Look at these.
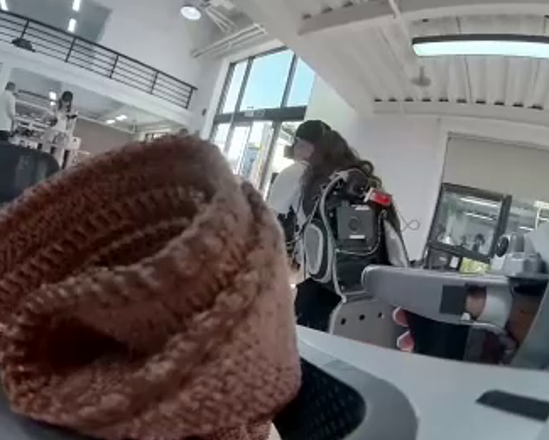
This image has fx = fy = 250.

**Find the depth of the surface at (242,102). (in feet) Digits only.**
18.2

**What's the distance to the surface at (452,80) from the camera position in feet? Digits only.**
8.2

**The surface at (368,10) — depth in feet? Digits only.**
5.8

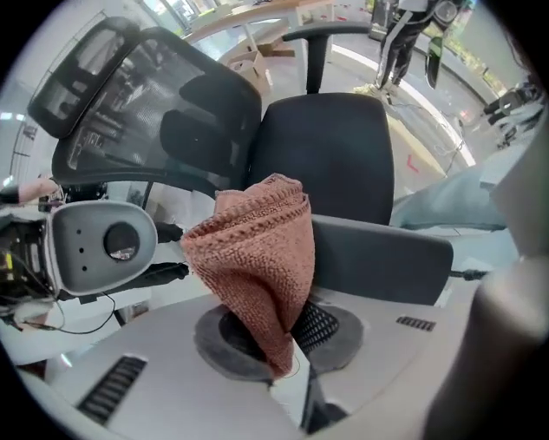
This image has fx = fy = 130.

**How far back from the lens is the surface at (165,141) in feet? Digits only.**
0.8

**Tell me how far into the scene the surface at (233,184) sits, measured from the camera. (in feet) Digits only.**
1.4

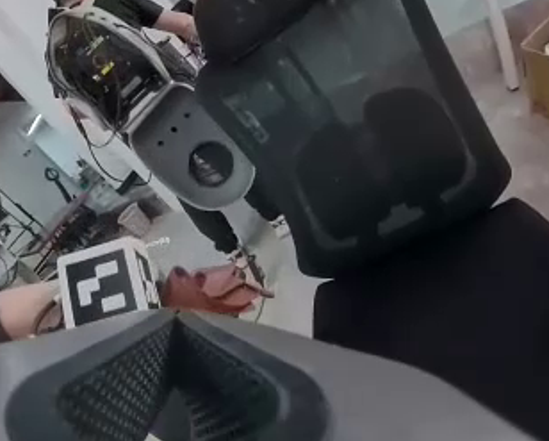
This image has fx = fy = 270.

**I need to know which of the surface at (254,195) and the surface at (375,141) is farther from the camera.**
surface at (254,195)

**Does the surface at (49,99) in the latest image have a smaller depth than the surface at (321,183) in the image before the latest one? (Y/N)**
N.

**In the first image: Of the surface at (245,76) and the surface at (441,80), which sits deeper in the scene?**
surface at (245,76)

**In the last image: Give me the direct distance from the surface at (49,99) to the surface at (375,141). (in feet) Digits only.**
8.8

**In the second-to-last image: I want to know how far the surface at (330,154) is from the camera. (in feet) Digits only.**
1.2

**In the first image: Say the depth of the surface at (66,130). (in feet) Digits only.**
9.2

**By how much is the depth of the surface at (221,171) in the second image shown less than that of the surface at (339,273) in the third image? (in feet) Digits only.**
0.9

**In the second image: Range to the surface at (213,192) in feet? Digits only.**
1.2

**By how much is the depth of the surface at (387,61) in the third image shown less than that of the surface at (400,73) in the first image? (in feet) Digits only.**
7.1

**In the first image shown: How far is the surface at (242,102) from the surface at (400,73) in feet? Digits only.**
12.6

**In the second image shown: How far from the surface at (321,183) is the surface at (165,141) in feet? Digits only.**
1.4

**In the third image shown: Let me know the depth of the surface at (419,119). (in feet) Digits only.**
1.6

